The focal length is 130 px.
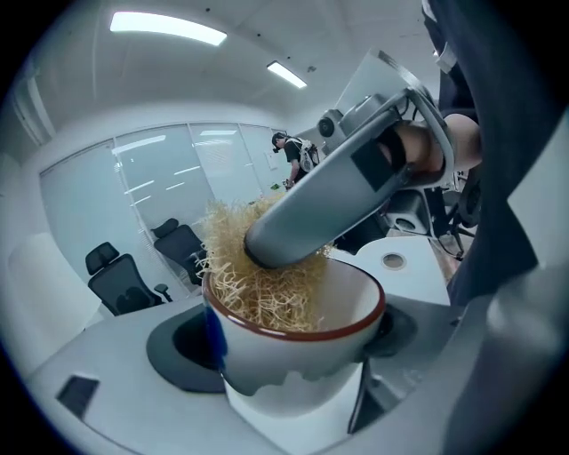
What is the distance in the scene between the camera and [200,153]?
1.73 metres

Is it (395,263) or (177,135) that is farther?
(177,135)

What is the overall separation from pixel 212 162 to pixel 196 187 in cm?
54.8

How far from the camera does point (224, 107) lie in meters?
2.02

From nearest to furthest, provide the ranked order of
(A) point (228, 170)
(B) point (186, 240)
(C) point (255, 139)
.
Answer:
1. (B) point (186, 240)
2. (A) point (228, 170)
3. (C) point (255, 139)

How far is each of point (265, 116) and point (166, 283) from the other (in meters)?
4.15

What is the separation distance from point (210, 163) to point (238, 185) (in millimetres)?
631

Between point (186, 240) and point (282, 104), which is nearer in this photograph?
point (186, 240)

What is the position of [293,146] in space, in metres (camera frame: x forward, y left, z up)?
(1.532, -0.097, 1.003)

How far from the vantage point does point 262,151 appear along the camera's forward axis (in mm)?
2880

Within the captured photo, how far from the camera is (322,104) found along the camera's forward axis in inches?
121.87

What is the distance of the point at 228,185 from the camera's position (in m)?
2.15

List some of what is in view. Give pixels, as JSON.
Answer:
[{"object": "single cup", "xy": [293, 342]}]

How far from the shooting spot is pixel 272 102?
3.21 m

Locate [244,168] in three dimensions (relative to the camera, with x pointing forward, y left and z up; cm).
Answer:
(244.8, 82.3, 113.6)

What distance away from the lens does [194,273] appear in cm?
108.8

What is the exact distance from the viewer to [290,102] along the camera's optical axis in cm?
334.6

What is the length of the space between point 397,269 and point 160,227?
183.6cm
